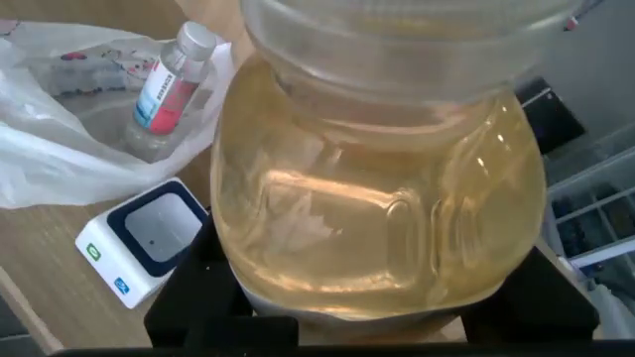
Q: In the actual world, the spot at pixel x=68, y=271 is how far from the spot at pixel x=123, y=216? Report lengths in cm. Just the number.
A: 7.9
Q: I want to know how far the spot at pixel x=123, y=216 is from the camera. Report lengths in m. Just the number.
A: 0.336
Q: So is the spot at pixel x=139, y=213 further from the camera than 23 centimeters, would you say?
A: Yes
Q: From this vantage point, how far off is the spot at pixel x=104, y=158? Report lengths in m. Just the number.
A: 0.342
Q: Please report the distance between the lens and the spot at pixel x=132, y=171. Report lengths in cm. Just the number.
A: 35.3
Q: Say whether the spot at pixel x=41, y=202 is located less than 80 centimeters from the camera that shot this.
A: Yes
